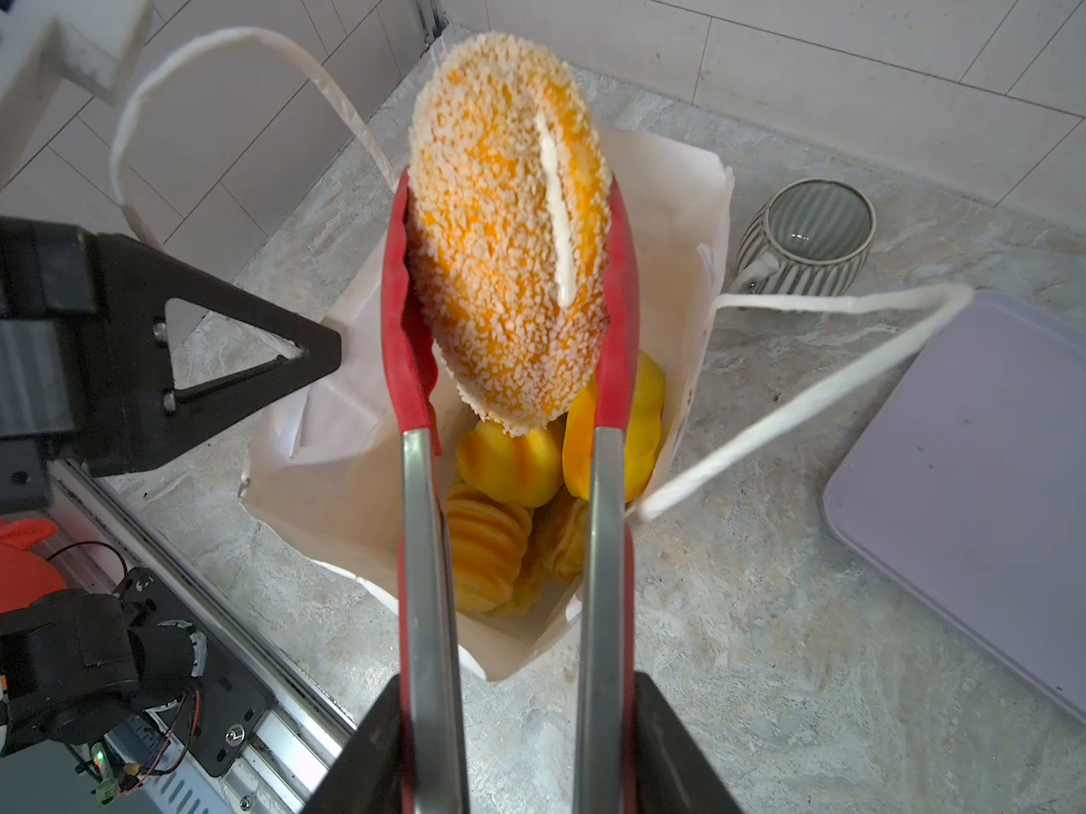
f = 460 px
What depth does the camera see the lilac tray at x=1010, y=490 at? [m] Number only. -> 0.369
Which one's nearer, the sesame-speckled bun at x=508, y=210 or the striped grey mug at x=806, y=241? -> sesame-speckled bun
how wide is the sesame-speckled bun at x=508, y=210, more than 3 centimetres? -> yep
